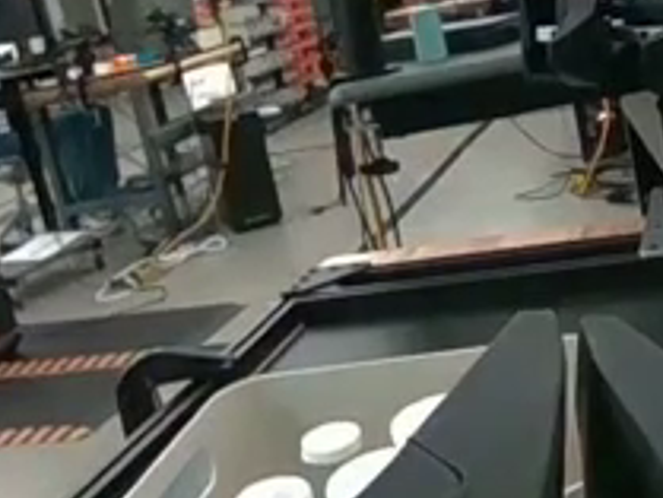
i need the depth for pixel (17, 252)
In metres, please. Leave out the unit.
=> 3.731
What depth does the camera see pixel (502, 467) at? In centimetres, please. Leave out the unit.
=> 7.0
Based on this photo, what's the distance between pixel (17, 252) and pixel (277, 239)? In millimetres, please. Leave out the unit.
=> 975
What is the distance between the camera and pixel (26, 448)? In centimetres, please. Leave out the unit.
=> 250.6
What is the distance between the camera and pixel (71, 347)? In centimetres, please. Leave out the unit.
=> 298.9
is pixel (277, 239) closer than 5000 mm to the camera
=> yes
